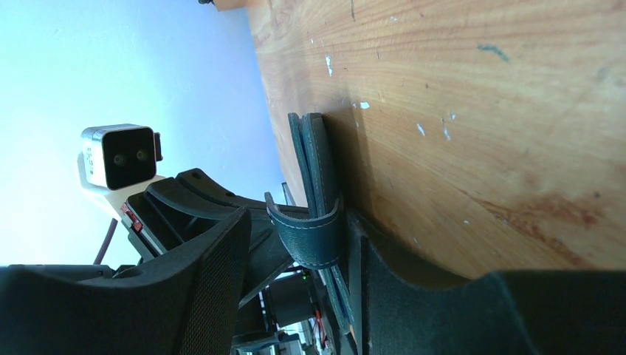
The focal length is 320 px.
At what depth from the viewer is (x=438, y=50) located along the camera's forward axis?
0.066 metres

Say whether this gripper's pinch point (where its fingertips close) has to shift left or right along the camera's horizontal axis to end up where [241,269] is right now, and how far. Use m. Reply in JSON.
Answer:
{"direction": "left", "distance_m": 0.021}

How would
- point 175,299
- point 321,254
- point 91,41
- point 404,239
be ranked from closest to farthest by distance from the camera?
point 175,299
point 404,239
point 321,254
point 91,41

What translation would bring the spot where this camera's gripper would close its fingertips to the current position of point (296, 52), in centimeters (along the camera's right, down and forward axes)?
(-0.3, -10.2, 6.3)

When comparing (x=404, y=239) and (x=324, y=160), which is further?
(x=324, y=160)

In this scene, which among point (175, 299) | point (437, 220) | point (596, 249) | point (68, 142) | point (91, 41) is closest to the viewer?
point (596, 249)

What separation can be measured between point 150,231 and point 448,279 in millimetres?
188

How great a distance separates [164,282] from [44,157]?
0.724m

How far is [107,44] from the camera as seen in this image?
56.3 centimetres

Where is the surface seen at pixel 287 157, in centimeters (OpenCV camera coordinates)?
(-3.3, -2.6, 47.1)

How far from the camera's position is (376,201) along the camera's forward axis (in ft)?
0.421

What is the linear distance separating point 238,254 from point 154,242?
111mm

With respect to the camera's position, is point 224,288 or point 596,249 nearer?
point 596,249

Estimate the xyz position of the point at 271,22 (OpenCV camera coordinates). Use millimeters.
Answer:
(-36, -143, 296)

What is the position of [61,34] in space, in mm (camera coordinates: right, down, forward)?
(-430, -244, 544)

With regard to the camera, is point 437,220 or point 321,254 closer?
point 437,220

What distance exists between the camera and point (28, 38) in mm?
536

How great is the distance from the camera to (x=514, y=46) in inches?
1.90

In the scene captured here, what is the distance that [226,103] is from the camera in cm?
63.7

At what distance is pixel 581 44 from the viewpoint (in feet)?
0.128

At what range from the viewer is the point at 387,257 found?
87mm

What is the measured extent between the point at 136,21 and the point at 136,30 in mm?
16

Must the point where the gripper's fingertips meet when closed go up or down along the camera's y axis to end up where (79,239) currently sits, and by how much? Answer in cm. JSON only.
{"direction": "down", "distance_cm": 11.5}

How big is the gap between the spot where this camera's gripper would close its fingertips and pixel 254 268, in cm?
7.2

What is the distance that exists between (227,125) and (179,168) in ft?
0.446

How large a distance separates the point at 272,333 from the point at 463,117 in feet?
1.292

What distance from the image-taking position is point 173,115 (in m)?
0.625
